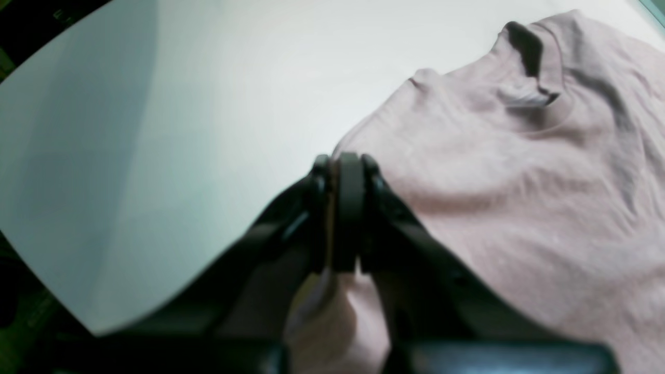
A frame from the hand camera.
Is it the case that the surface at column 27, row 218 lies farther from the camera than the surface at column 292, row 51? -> no
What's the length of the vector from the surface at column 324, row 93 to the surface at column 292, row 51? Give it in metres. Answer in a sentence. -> The segment joining the surface at column 324, row 93 and the surface at column 292, row 51 has a length of 0.051 m.
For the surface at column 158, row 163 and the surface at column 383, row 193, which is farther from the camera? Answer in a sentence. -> As for the surface at column 158, row 163 and the surface at column 383, row 193, the farther away is the surface at column 158, row 163.
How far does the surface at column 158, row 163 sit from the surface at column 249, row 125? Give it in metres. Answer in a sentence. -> The distance of the surface at column 249, row 125 from the surface at column 158, row 163 is about 0.064 m.
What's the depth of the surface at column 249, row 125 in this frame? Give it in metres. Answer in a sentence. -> The camera's distance to the surface at column 249, row 125 comes out to 0.204 m.
